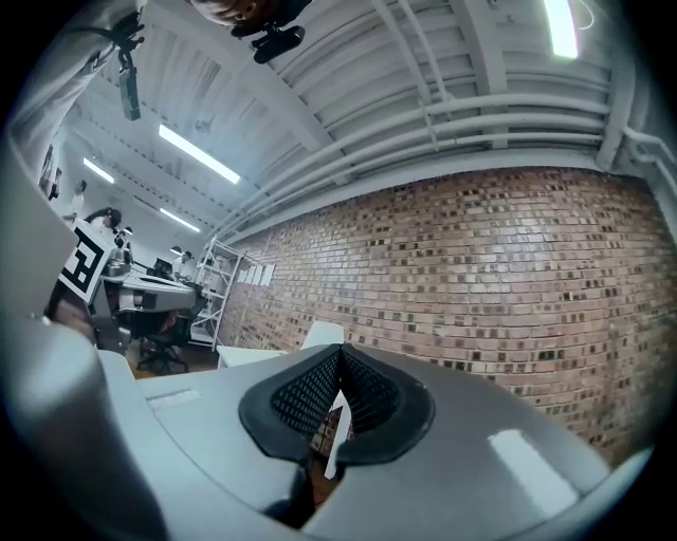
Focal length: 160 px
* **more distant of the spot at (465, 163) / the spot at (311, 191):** The spot at (311, 191)
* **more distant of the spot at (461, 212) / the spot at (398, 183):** The spot at (398, 183)
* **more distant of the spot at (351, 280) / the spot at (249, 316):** The spot at (249, 316)
